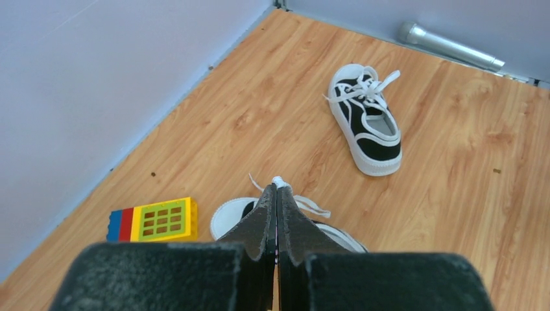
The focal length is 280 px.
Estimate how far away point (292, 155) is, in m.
0.521
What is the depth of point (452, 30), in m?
0.624
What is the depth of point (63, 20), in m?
0.383
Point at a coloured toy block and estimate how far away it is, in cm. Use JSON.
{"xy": [161, 221], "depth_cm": 44.2}
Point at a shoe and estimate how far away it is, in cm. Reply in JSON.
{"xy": [360, 109], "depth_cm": 47.5}
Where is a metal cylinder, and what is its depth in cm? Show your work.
Pixel: (415, 35)
Edges: (399, 29), (504, 64)
Apparent size = sqrt((504 - 399)^2 + (64 - 29)^2) = 111 px
Real size ≈ 23.2 cm
Depth = focal length * real size / apparent size = 280 * 23.2 / 111 = 58.5 cm
